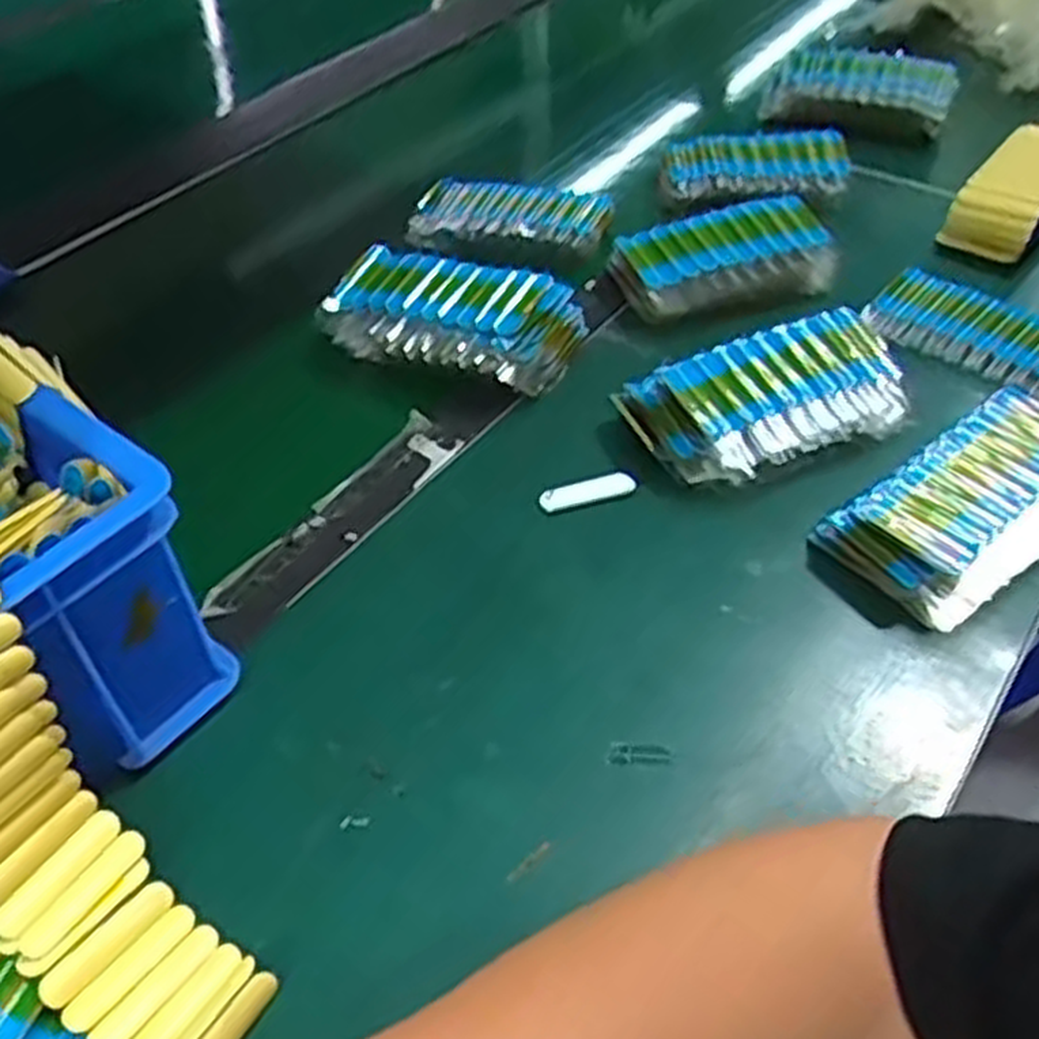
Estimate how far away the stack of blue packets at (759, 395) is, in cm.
65.6
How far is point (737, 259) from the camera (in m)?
0.765
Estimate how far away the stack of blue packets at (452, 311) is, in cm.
72.6
